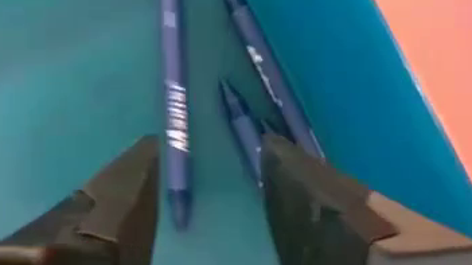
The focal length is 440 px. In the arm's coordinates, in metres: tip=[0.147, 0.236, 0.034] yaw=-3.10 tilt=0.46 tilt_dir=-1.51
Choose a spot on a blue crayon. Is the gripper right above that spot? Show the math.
Blue crayon: pixel (176, 148)
Going straight down, the gripper lands at: (208, 148)
Gap right in the picture ≈ -0.011 m
Gap up in the picture ≈ 0.000 m
Picture right, in the arm's axes = (cos(yaw), sin(yaw)) = (cos(-3.10), sin(-3.10)) = (-0.999, -0.042)
Picture up, in the arm's axes = (-sin(yaw), cos(yaw)) = (0.042, -0.999)
Move = gap right × picture right + gap up × picture up = -0.011 × (-0.999, -0.042) + 0.000 × (0.042, -0.999) = (0.011, 0.000) m
New position = tip + move = (0.147, 0.236) + (0.011, 0.000) = (0.158, 0.236) m
Distance to move = √(0.011² + 0.000²) = 0.011 m
Lined up (within 0.02 m)? 0.011 < 0.02, so yes
